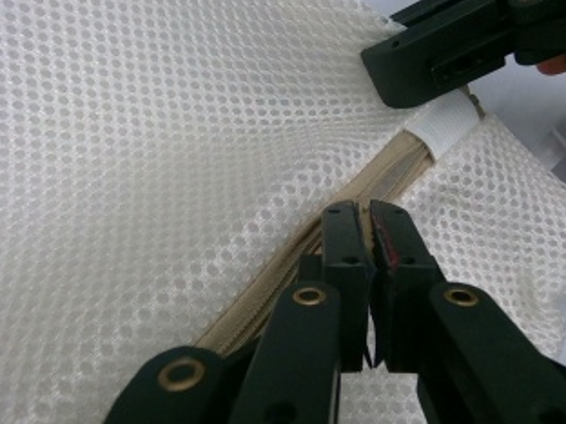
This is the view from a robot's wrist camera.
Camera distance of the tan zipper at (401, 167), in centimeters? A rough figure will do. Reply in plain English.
Seen from the camera, the tan zipper at (401, 167) lies at a depth of 13 centimeters.
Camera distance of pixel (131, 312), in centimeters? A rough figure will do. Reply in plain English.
Seen from the camera, pixel (131, 312) lies at a depth of 9 centimeters.
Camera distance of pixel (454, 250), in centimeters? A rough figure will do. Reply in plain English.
Seen from the camera, pixel (454, 250) lies at a depth of 12 centimeters.
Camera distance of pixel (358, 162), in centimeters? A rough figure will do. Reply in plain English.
Seen from the camera, pixel (358, 162) lies at a depth of 12 centimeters.
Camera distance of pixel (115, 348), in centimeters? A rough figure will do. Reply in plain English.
Seen from the camera, pixel (115, 348) lies at a depth of 8 centimeters.
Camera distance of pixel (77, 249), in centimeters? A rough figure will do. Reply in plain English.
Seen from the camera, pixel (77, 249) lies at a depth of 10 centimeters.
